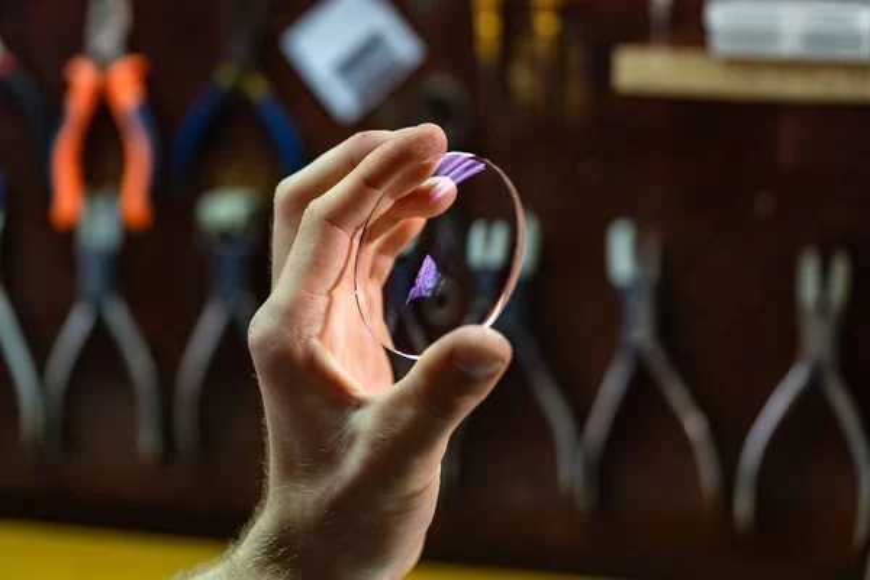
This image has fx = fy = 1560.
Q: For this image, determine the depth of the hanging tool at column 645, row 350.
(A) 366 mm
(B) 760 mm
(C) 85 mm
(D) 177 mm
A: (B) 760 mm
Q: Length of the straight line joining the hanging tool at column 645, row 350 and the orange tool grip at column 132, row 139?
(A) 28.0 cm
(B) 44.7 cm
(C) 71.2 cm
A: (A) 28.0 cm
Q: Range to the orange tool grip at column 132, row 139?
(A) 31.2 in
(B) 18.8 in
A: (A) 31.2 in
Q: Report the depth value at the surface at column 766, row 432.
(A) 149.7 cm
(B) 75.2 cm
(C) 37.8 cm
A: (B) 75.2 cm
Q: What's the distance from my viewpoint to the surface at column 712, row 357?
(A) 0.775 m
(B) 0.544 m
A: (A) 0.775 m
